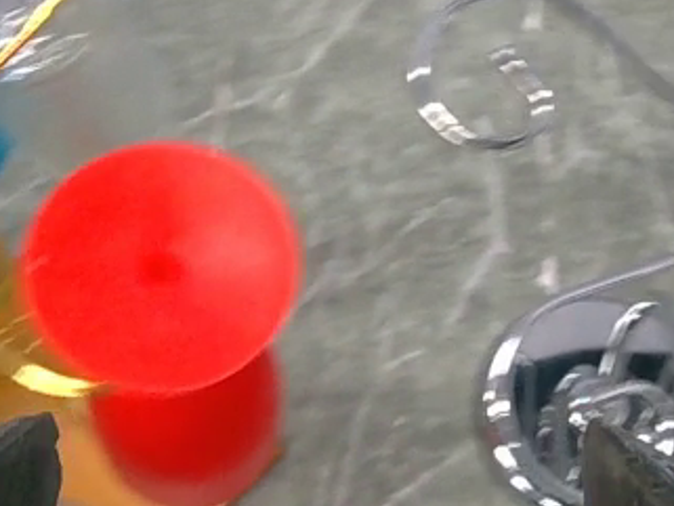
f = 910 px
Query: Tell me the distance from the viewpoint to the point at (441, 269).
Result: ~59.9 cm
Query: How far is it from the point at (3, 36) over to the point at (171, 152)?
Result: ~7.7 cm
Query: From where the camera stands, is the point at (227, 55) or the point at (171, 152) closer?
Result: the point at (171, 152)
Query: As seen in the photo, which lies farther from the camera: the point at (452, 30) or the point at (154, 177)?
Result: the point at (452, 30)
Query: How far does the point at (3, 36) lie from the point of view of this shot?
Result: ~29.7 cm
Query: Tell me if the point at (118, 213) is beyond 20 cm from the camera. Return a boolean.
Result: true
